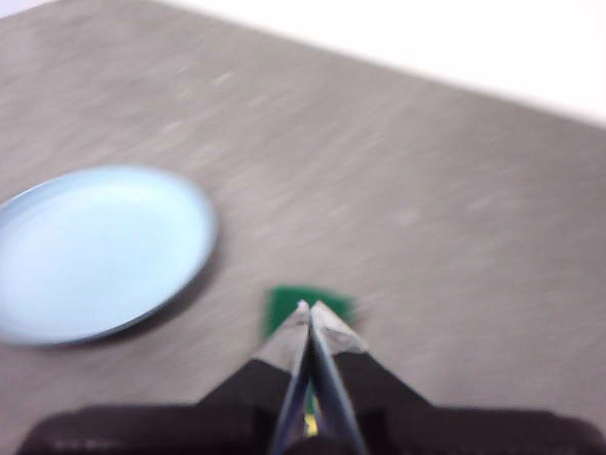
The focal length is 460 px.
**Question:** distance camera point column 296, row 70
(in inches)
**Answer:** About 28.4 inches

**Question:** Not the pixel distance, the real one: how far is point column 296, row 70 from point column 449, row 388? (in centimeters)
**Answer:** About 54.1 centimeters

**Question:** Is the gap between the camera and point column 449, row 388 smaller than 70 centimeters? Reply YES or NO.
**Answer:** YES

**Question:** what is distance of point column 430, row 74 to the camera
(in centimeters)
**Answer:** About 73.7 centimeters

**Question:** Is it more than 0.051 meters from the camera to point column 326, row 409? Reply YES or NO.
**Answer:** YES

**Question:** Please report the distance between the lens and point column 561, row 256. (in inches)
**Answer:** About 17.9 inches

